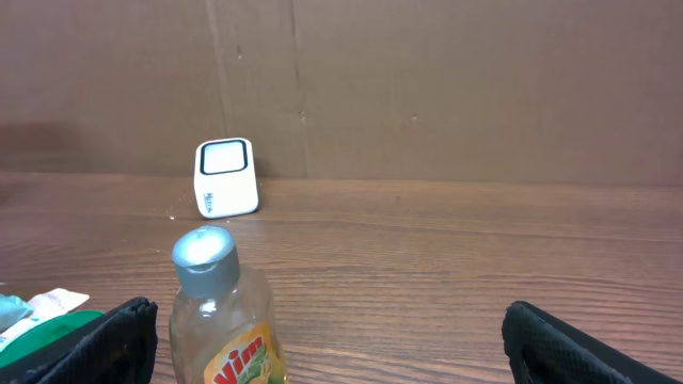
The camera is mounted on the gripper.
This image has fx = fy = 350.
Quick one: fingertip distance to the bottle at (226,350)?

It's 0.116 meters.

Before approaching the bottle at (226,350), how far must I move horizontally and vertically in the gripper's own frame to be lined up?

Shift 0.059 meters to the left and 0.081 meters down.

